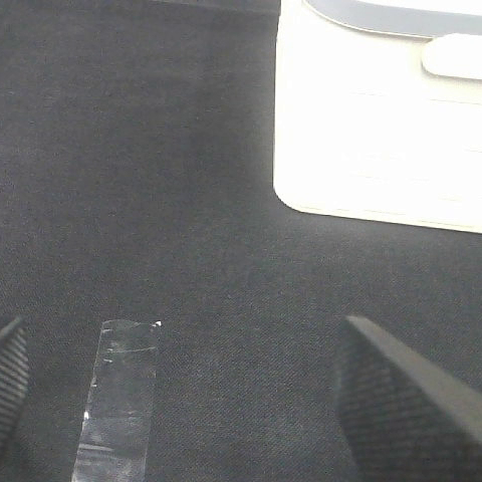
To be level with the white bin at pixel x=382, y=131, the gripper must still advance 25.8 centimetres.
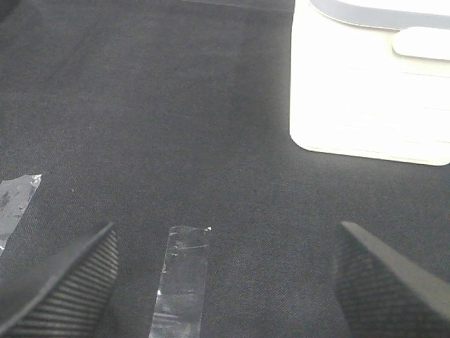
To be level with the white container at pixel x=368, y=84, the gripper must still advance 25.2 centimetres.
